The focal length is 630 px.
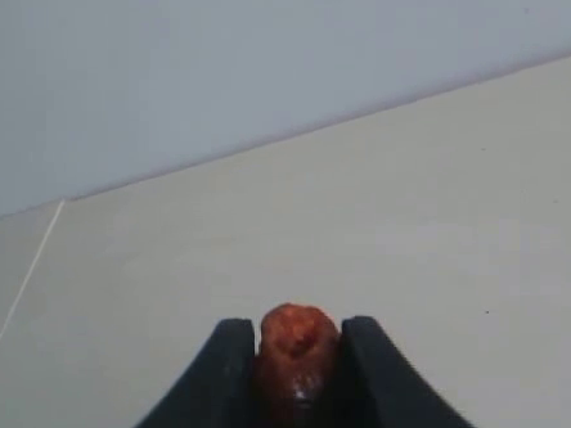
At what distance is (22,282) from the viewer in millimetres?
768

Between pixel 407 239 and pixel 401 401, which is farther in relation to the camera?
pixel 407 239

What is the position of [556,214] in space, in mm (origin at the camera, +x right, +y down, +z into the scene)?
(154, 0, 363)

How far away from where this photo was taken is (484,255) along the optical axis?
379 mm

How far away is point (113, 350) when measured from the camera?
1.892ft

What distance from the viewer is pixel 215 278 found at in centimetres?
53.5

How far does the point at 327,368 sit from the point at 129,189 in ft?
2.090

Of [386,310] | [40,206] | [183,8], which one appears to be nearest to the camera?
[386,310]

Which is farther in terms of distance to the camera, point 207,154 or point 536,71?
point 207,154

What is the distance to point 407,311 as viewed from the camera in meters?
0.395

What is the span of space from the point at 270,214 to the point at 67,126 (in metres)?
0.256

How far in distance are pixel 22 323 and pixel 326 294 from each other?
42.4 centimetres

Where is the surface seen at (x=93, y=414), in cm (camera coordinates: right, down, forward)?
(-16.3, 16.9, 54.9)

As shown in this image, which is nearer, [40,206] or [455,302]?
[455,302]

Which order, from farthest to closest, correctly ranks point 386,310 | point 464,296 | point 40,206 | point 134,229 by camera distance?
point 40,206, point 134,229, point 386,310, point 464,296

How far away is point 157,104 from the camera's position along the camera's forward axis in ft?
1.891

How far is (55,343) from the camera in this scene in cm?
64.7

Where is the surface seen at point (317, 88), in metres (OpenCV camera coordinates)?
(0.025, -0.101, 0.504)

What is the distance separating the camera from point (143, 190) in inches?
27.33

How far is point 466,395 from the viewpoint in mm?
345

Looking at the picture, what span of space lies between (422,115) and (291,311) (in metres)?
0.386

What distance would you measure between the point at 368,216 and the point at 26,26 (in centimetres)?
32.2

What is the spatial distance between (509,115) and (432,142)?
0.056 metres
